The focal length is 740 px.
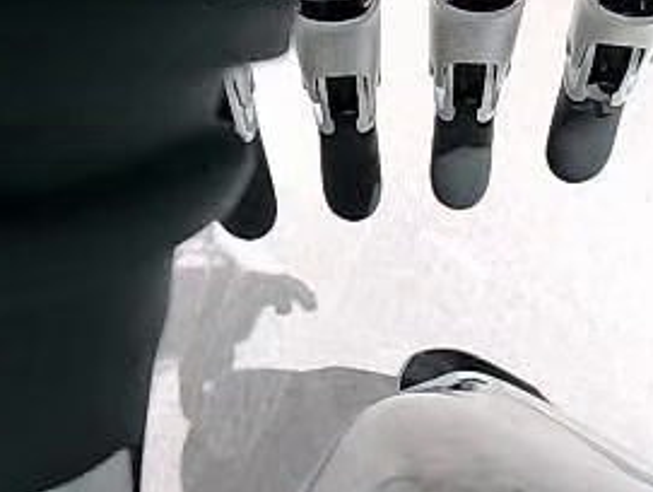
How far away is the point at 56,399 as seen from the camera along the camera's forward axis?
0.062 meters

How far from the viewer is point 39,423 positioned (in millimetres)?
62

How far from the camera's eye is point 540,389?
54.3 centimetres

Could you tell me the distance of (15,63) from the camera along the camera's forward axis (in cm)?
5.1

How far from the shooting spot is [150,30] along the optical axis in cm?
5.4

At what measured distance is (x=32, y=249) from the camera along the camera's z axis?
5.5 centimetres

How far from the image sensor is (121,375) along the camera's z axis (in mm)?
65

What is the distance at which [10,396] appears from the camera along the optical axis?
6.0 cm

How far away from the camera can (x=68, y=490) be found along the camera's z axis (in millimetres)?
66
